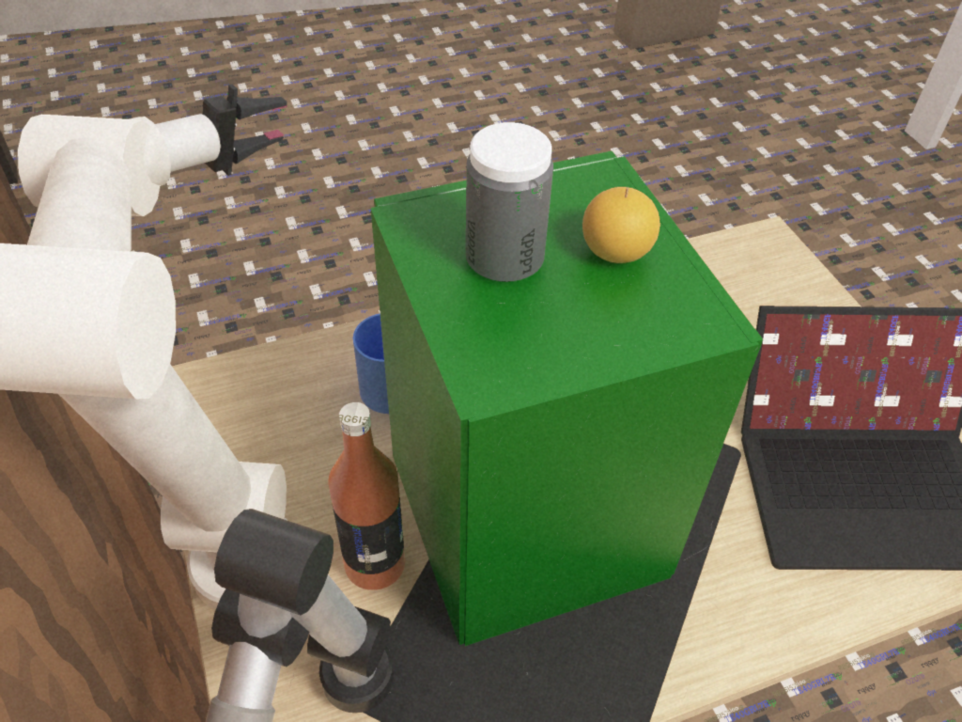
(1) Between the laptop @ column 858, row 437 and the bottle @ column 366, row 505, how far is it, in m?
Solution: It comes to 0.71 metres.
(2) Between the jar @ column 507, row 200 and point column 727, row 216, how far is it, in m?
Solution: It comes to 2.47 metres.
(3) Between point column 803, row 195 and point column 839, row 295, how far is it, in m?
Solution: It comes to 1.84 metres.
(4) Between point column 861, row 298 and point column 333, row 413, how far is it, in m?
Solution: It comes to 2.09 metres.
